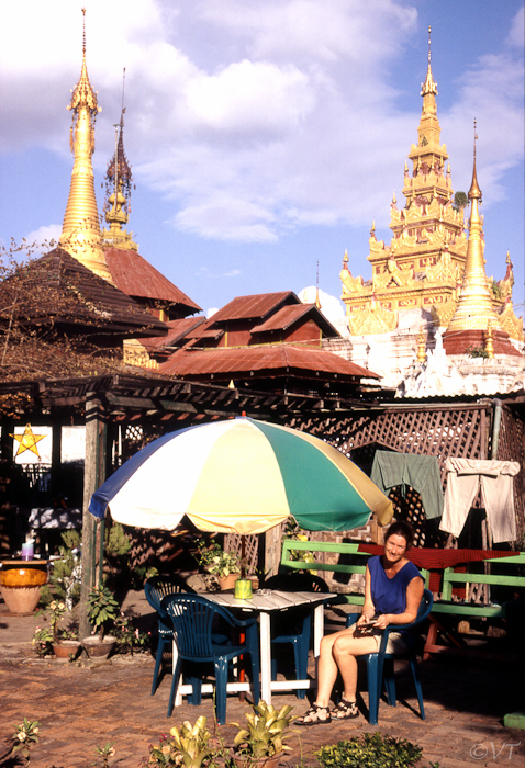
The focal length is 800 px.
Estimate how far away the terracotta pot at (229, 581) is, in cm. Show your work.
Endpoints: (217, 581), (239, 577)
True size ≈ 34.4 cm
Size in pixels = √((239 - 217)² + (581 - 577)²) = 22 px
Depth = focal length · true size / size in pixels = 800 · 34.4 / 22 = 1250.9 cm
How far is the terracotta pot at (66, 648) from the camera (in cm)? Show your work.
Endpoints: (52, 646), (80, 646)
True size ≈ 29.5 cm
Size in pixels = 80 - 52 = 28 px
Depth = focal length · true size / size in pixels = 800 · 29.5 / 28 = 842.9 cm
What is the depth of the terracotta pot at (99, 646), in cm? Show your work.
Endpoints: (81, 641), (116, 641)
True size ≈ 35.5 cm
Size in pixels = 116 - 81 = 35 px
Depth = focal length · true size / size in pixels = 800 · 35.5 / 35 = 811.4 cm
